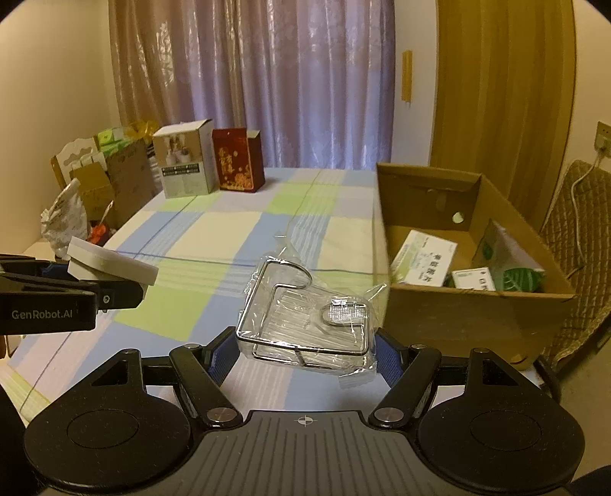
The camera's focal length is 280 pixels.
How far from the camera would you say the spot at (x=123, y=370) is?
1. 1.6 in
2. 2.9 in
2
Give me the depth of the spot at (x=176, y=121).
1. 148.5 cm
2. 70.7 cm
1
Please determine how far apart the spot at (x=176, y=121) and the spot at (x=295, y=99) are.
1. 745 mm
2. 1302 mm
1
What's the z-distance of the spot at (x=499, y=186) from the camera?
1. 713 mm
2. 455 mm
1
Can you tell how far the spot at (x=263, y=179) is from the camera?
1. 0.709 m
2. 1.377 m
1
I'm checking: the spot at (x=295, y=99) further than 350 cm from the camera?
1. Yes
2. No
2
